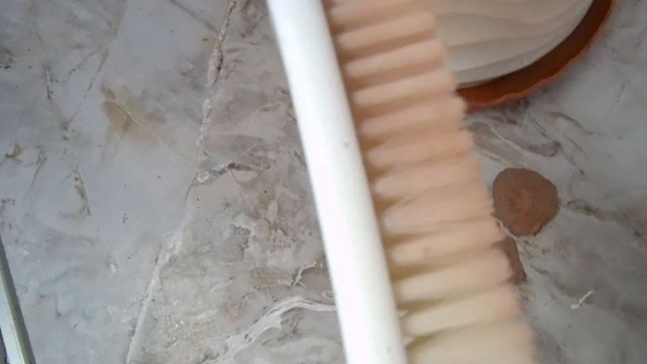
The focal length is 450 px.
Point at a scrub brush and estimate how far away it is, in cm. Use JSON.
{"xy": [434, 331], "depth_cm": 7.1}
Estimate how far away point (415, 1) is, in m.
0.087
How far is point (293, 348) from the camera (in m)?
0.266
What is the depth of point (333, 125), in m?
0.072
